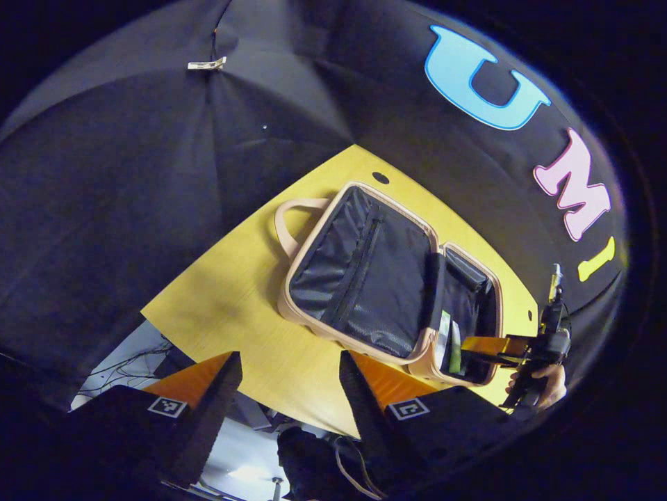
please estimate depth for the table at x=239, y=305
28.7 cm or so.
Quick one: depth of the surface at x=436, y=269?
It's roughly 38.9 cm from the lens.
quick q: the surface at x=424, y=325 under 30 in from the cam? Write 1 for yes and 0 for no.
1
